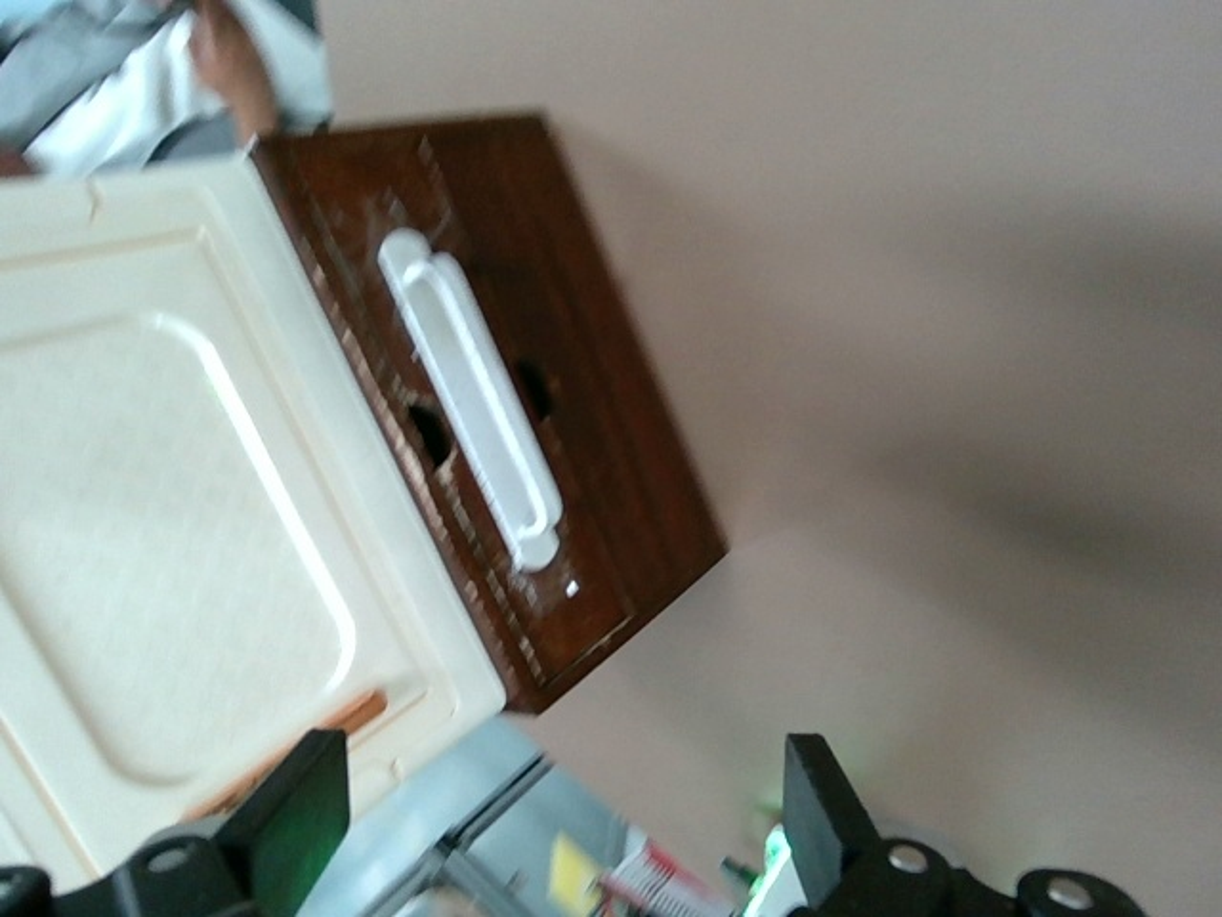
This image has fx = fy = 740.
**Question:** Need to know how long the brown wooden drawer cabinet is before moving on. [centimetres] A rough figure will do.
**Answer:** It's 35 centimetres long.

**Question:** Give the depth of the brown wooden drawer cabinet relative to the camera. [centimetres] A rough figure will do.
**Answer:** I'd say 48 centimetres.

